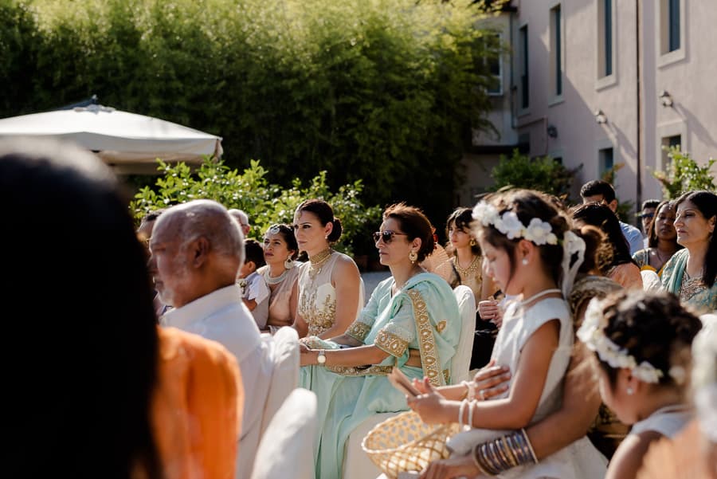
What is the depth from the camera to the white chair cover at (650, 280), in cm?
452.3
